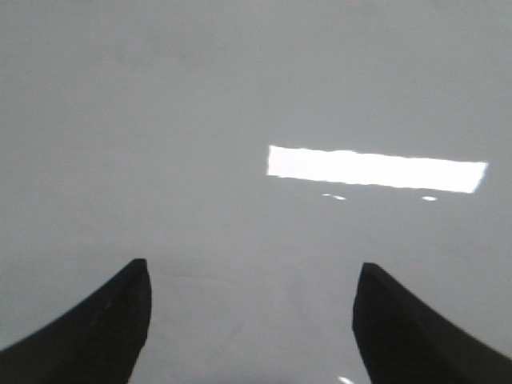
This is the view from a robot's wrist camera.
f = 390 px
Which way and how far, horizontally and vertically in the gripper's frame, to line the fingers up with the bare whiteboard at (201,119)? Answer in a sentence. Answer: It's 26 mm left and 28 mm up in the gripper's frame.
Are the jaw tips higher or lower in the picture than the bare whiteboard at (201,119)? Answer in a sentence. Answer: The jaw tips are lower in the picture.
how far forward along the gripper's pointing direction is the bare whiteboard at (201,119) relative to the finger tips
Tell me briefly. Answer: 101 mm from the fingertips.
